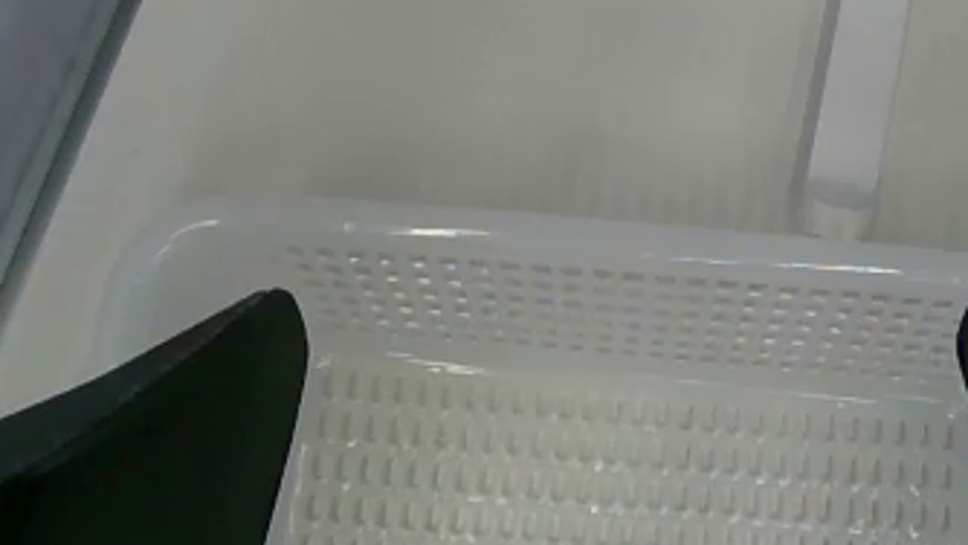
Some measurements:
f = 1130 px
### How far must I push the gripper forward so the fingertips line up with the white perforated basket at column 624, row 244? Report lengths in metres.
0.140

